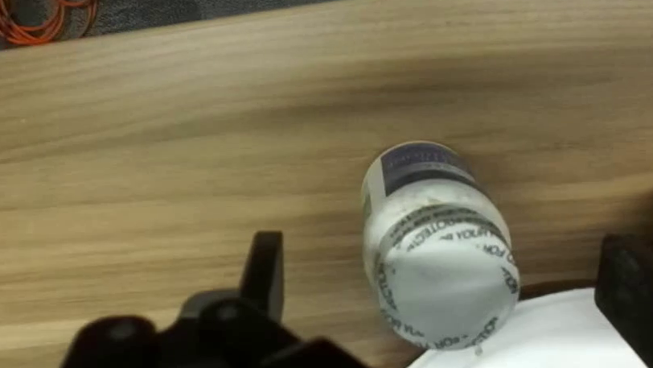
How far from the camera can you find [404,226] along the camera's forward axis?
0.164 m

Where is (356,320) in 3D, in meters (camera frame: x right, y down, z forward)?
(0.013, 0.060, 0.260)

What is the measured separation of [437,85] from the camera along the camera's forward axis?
0.748ft

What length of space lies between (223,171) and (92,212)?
0.195 ft

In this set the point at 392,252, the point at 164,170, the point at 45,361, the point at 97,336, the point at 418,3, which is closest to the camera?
the point at 97,336

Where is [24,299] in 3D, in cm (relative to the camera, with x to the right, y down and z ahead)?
(-13.4, 5.1, 26.4)

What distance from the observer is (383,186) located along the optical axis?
19.6cm

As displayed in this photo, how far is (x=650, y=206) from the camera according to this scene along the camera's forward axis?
9.36 inches

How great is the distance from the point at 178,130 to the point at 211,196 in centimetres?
3.1

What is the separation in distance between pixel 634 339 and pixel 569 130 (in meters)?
0.109

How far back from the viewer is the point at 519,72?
0.225 metres

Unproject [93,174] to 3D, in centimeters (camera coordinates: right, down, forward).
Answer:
(-9.7, -0.4, 24.6)

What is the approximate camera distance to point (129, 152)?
0.242 metres

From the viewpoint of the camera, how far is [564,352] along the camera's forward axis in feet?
0.792

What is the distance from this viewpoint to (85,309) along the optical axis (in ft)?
0.868

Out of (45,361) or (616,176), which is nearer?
(616,176)

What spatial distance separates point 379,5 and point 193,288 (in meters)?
0.143

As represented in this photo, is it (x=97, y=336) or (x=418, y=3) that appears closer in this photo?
(x=97, y=336)

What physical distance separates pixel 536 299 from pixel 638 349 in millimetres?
95

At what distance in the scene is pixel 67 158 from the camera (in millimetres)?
244

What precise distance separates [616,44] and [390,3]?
3.40 inches

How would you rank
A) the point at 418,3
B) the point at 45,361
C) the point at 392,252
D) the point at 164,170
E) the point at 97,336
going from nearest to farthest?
the point at 97,336 → the point at 392,252 → the point at 418,3 → the point at 164,170 → the point at 45,361
